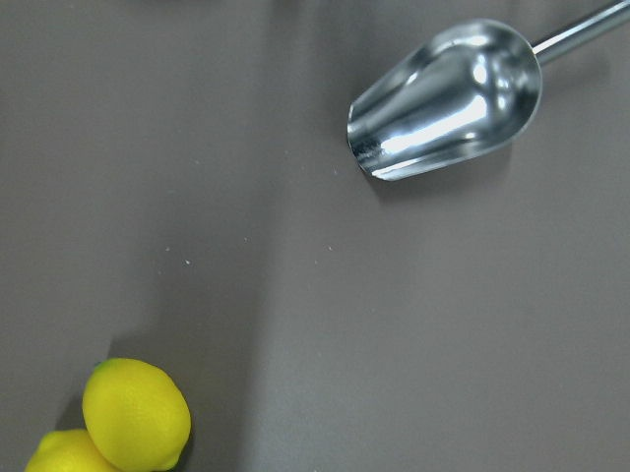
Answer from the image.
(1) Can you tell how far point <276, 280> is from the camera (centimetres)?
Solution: Close to 37.2 centimetres.
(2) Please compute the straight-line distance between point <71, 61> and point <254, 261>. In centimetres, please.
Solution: They're about 22.8 centimetres apart.
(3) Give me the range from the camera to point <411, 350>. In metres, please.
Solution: Somewhere near 0.368 metres.
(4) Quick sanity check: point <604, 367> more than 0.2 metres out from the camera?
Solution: yes
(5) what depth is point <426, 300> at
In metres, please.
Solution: It's roughly 0.370 metres from the lens.
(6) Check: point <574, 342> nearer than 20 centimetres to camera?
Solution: no
